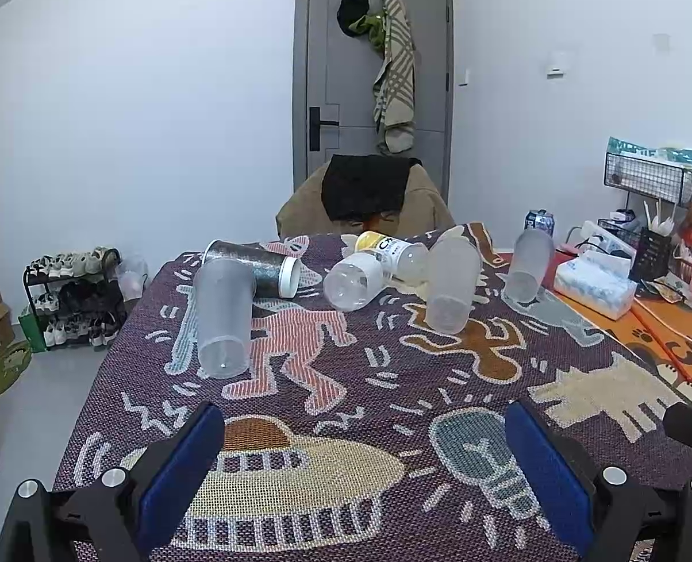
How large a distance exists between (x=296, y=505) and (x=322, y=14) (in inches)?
79.56

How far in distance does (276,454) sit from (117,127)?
6.299ft

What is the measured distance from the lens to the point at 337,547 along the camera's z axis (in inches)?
7.23

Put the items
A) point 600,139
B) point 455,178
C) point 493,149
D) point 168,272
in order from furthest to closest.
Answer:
point 455,178 > point 493,149 > point 600,139 > point 168,272

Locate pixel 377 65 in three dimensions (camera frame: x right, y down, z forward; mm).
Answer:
(157, -1171, 1657)

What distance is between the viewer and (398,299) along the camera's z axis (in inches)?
20.62

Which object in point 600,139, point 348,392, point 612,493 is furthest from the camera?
point 600,139

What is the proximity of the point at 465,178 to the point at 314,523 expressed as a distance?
189.0 centimetres

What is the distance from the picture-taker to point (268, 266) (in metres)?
0.50

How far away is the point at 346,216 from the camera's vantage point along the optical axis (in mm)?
1189

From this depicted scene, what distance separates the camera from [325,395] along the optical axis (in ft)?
1.08

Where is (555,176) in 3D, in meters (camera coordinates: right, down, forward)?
(0.797, -0.419, 1.148)

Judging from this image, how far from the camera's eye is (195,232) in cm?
180.1

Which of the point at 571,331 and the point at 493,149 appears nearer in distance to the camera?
the point at 571,331

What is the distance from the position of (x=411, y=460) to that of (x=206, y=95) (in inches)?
72.93

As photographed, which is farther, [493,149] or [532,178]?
[493,149]

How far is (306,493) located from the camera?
225 millimetres

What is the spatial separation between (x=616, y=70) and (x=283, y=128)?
5.028ft

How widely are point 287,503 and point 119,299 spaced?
72.67 inches

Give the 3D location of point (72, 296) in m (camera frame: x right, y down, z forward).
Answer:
(-1.513, 0.053, 1.522)

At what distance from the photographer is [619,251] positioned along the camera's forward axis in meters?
0.67

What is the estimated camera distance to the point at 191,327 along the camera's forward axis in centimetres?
44.5

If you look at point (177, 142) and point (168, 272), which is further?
point (177, 142)
